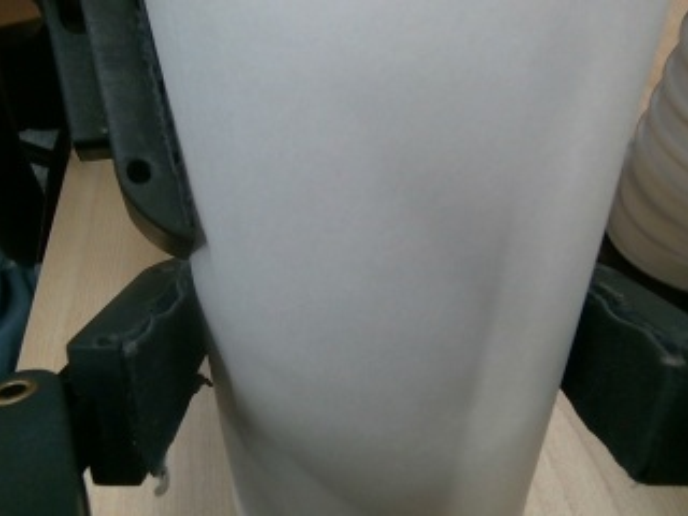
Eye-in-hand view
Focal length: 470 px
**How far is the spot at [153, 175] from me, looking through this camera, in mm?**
76 mm

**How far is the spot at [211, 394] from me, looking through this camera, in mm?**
215 mm

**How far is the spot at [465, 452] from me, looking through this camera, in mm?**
73 mm

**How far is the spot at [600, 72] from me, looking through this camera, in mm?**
51 mm

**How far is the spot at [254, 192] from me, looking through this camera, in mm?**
56 mm

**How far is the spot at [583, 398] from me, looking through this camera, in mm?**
82 mm

